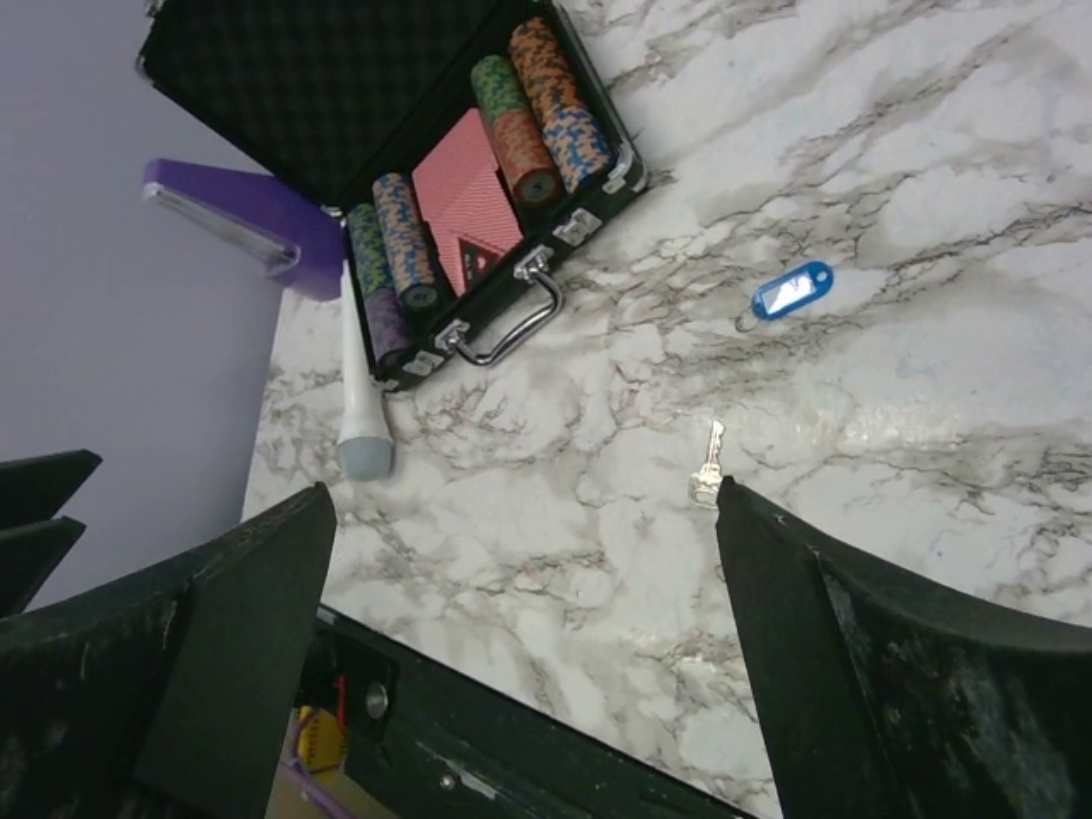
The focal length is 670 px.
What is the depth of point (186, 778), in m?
0.089
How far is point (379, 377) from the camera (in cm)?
58.4
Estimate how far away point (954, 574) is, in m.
0.316
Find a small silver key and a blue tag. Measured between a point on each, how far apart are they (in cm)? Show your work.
Small silver key: pixel (707, 478), depth ≈ 41.0 cm
Blue tag: pixel (809, 282), depth ≈ 38.4 cm
Difference across the image ≈ 12.7 cm
Depth difference = 41.0 − 38.4 = 2.6 cm
Distance = √(difference across the image² + depth difference²) = √(12.7² + 2.6²) = 13.0 cm
